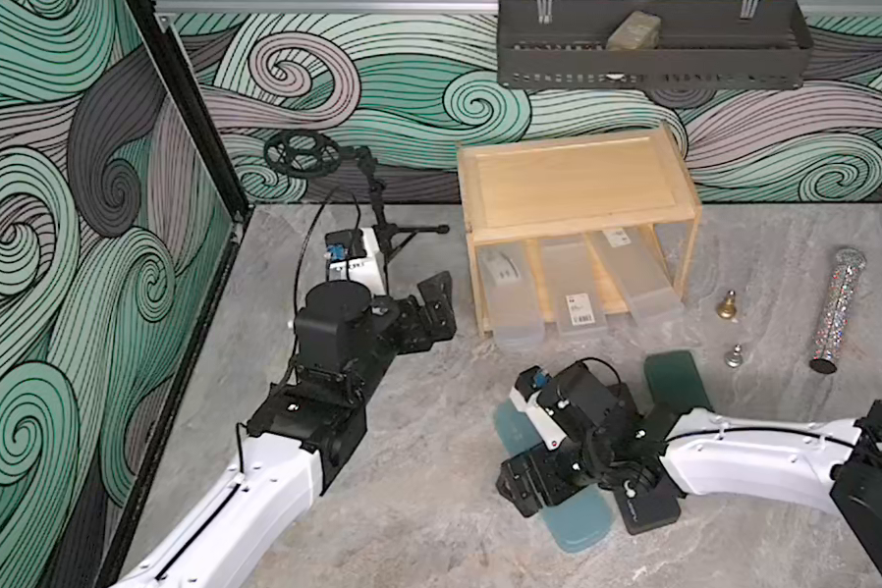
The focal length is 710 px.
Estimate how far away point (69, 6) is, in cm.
84.4
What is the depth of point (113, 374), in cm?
92.5
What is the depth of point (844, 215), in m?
1.231
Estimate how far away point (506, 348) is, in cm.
105.0
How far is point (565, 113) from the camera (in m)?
1.134
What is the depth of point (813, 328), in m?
1.063
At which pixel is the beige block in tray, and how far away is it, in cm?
(637, 30), 92.8 cm
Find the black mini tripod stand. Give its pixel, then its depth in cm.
(297, 152), 95.0 cm
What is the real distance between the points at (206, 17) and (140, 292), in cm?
39.8
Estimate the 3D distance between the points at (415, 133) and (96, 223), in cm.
47.9
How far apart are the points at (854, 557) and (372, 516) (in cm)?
58.7
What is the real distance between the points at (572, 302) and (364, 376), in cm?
43.2
